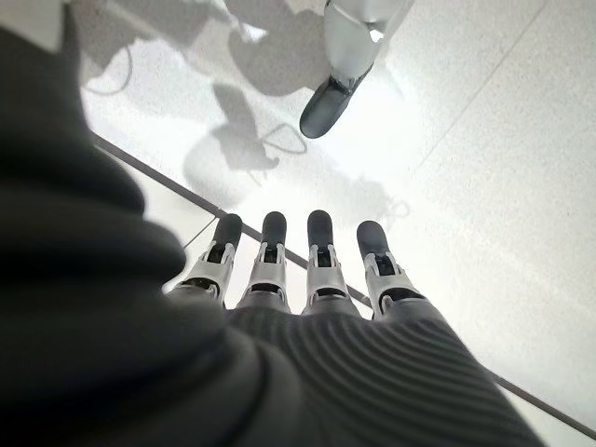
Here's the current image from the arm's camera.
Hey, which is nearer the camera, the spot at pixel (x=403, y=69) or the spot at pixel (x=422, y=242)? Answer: spot at pixel (x=403, y=69)
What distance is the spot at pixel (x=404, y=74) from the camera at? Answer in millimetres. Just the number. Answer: 515
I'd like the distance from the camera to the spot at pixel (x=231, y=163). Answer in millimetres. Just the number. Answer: 589
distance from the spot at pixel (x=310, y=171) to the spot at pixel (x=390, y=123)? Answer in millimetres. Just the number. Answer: 177
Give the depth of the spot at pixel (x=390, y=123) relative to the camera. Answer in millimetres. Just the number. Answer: 538
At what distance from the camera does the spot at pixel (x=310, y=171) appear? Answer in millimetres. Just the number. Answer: 578
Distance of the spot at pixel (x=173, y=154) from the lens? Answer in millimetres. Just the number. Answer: 591
